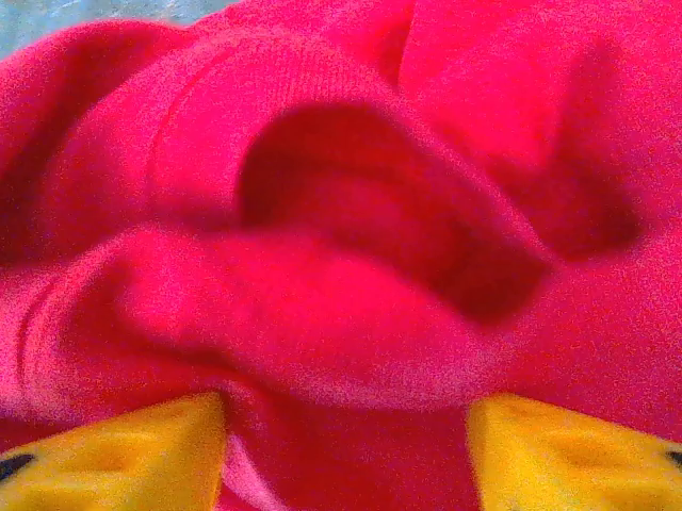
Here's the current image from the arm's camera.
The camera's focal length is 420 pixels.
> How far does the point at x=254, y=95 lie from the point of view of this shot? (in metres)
0.089 m or so.
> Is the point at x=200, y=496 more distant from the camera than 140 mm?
No
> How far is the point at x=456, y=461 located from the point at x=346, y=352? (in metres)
Around 0.043 m, point to point.
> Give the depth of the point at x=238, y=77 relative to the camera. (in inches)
Close to 3.6 in.
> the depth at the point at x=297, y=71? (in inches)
About 3.5 in.
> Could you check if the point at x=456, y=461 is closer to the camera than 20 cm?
Yes
